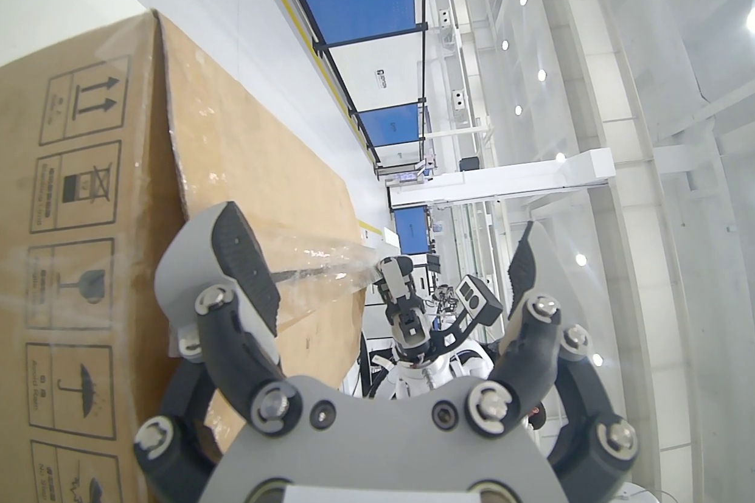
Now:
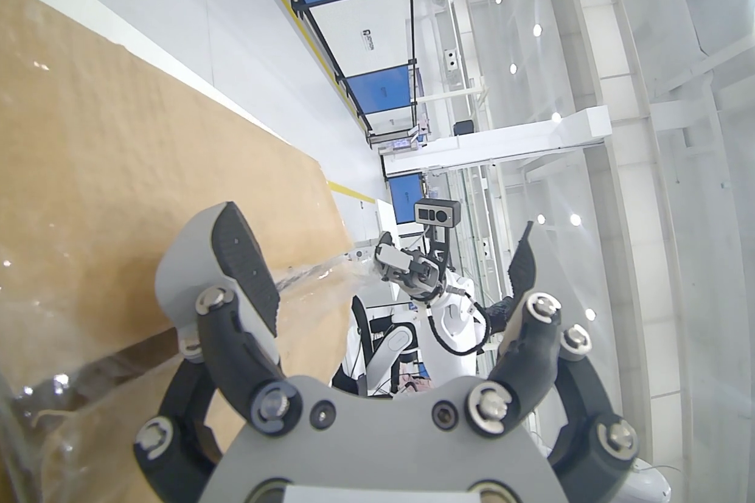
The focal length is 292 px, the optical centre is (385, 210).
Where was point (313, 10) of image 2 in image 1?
[332, 50]
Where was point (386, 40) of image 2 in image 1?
[398, 79]
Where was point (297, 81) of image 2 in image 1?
[312, 113]
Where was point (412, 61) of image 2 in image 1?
[422, 99]
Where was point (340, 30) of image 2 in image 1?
[356, 69]
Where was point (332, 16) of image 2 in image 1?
[349, 56]
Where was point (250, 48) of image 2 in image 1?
[273, 82]
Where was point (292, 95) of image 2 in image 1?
[308, 125]
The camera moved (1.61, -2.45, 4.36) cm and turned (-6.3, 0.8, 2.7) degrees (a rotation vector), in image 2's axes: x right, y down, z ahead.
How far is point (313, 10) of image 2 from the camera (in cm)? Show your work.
Same point in image 1: (332, 50)
Lens distortion: small
Corrected for the turn = (332, 50) rotated by (6.3, -0.8, -2.7) degrees = (315, 8)
Disparity in x = 315 − 313 = 2 px, too small to triangulate
Depth ≈ 275.6 cm
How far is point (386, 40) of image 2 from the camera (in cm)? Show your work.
Same point in image 1: (398, 79)
Lens distortion: small
Corrected for the turn = (398, 79) rotated by (6.3, -0.8, -2.7) degrees = (387, 38)
Disparity in y = 38 − 40 = -2 px, too small to triangulate
Depth ≈ 337.9 cm
